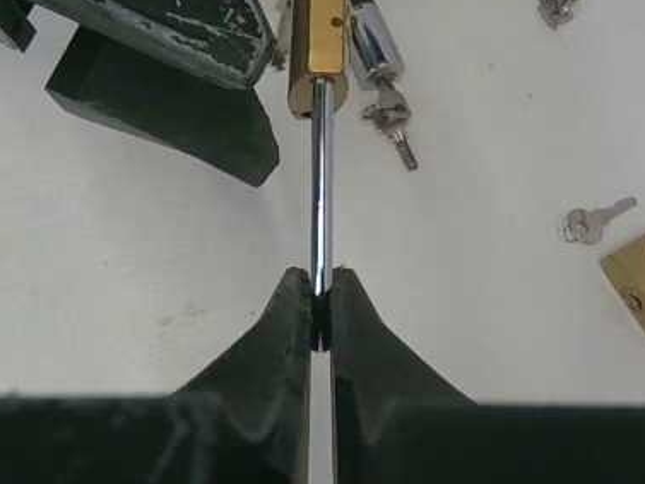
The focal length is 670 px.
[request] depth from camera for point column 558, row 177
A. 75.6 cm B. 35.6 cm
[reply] B. 35.6 cm
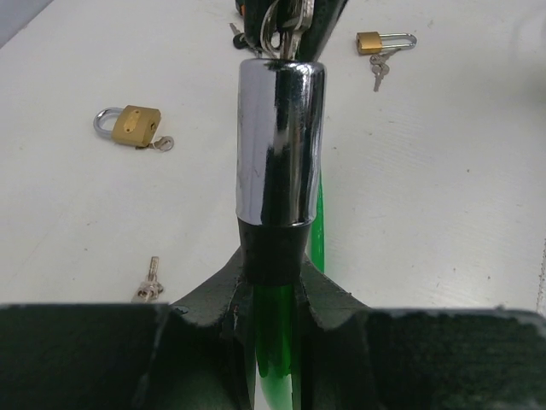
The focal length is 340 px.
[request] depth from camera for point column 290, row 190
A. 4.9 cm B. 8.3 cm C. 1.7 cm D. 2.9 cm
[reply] B. 8.3 cm
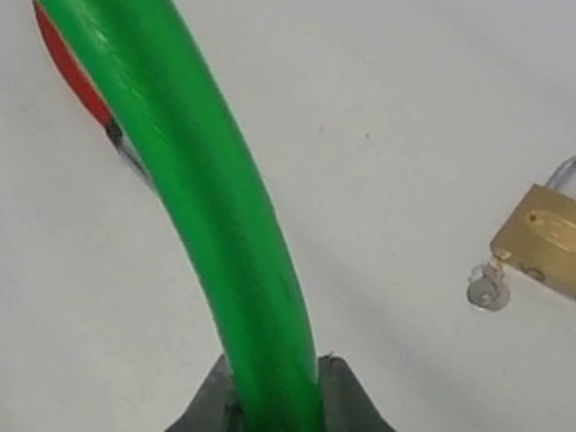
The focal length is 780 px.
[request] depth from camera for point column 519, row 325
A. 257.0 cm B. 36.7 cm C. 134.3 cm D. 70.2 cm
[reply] B. 36.7 cm
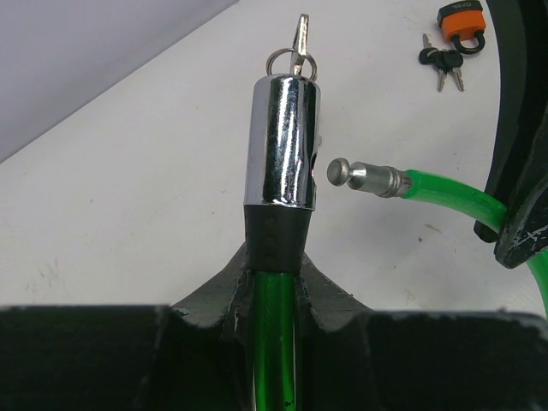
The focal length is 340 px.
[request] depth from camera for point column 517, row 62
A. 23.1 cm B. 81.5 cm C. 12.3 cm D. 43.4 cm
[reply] C. 12.3 cm
